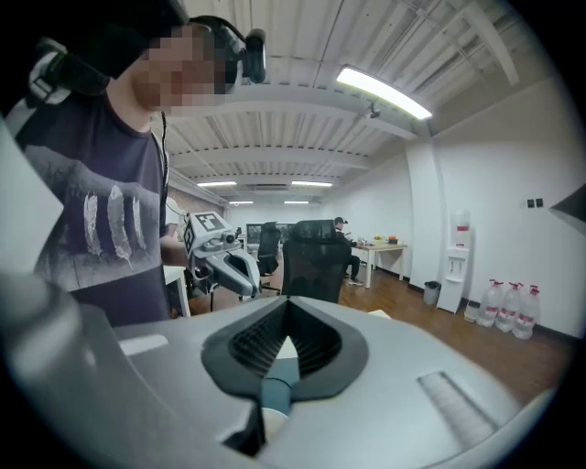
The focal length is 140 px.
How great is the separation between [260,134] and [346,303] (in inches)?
135.73

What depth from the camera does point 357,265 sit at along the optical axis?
2586 millimetres

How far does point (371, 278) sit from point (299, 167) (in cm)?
360.3

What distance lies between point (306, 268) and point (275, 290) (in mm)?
1470

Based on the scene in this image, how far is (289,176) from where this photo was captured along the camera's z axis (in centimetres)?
454.1

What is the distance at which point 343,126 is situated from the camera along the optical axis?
2.15 meters

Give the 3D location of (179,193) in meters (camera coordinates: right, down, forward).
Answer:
(-3.460, -1.141, 3.522)

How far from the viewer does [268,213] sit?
503.7 cm

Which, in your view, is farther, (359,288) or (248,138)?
(248,138)

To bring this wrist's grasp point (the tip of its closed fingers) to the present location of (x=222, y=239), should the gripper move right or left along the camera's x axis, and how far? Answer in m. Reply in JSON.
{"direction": "left", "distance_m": 0.129}

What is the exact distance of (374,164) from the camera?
3.06 meters

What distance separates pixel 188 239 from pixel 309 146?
135.22 inches

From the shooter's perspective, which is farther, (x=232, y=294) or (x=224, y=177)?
(x=224, y=177)

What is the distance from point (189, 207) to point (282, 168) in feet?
11.03

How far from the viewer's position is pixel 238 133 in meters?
2.37

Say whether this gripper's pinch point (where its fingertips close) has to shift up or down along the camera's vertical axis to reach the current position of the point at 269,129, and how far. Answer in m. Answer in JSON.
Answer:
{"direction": "up", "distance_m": 2.032}

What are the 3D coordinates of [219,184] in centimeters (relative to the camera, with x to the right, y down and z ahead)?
(-230.0, -146.5, 399.2)

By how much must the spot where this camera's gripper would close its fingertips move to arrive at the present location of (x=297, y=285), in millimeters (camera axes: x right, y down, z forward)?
(49, 349, 861)

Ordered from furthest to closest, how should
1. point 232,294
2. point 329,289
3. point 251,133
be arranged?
1. point 251,133
2. point 232,294
3. point 329,289

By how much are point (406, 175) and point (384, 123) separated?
121.4 cm

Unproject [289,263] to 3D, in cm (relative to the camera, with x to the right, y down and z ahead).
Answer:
(-1.2, 24.8, 101.9)

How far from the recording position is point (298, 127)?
7.554 ft

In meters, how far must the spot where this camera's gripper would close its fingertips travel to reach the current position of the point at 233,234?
0.20

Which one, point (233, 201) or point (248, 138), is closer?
point (248, 138)

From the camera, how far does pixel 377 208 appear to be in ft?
10.12

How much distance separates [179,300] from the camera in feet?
3.19

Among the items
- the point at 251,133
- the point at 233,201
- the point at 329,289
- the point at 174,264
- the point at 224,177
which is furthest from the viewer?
the point at 233,201
